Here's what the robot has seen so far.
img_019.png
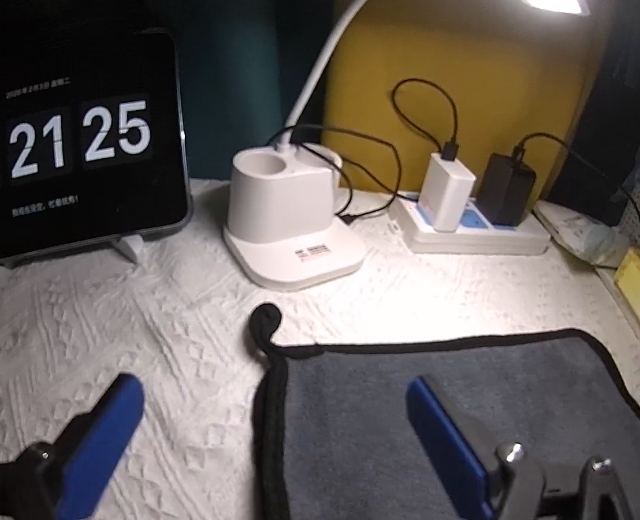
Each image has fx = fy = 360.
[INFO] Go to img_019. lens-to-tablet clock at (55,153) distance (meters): 0.218
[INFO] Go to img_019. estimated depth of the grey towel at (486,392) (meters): 0.204
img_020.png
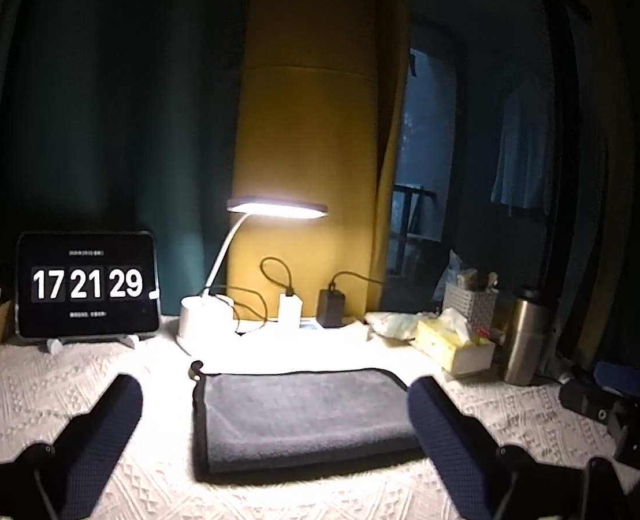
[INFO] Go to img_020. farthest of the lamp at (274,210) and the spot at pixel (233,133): spot at pixel (233,133)
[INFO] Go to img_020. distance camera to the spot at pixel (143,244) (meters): 0.566
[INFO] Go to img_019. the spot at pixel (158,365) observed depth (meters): 0.189
